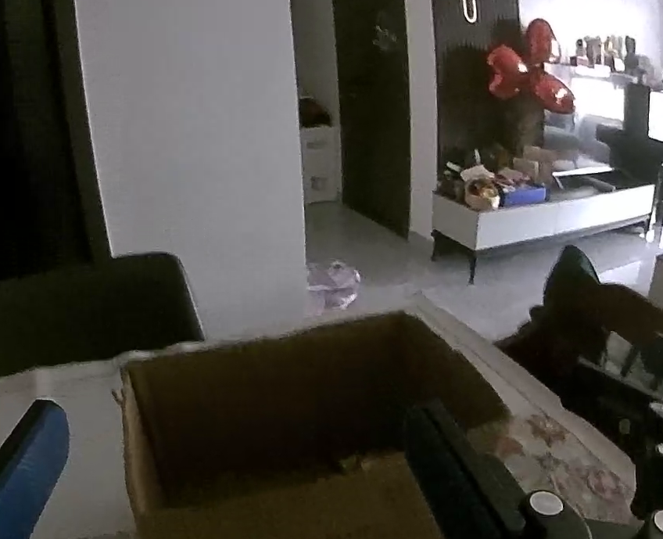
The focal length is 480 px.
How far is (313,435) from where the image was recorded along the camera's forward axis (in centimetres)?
41.0

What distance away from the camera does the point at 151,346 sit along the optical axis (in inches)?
24.46

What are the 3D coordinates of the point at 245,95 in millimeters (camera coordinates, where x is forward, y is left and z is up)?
(1261, 224, 483)

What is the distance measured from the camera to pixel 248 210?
1.39 meters

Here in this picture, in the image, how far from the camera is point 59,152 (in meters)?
1.20

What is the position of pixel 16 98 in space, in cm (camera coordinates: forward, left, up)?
(110.8, 88.4, 50.8)

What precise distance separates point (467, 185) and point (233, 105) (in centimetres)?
141.3

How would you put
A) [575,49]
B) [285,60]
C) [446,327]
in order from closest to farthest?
[446,327]
[285,60]
[575,49]

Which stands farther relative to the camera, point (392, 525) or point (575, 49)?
point (575, 49)

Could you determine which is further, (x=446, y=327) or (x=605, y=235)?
(x=605, y=235)

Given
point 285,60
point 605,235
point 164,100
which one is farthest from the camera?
point 605,235

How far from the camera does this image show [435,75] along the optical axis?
2366 millimetres

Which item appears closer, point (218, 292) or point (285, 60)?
point (285, 60)

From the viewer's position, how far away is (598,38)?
273.2 cm

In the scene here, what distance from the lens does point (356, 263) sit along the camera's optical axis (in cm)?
268.7

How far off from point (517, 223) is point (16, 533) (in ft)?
8.39

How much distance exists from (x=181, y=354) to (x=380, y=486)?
0.17 meters

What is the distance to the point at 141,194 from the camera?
1.23 m

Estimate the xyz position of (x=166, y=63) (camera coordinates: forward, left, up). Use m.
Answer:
(1.128, 0.414, 0.547)

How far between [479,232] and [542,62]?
3.853 ft

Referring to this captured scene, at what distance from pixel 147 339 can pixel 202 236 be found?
2.527 ft

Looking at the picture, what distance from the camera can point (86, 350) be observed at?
583mm
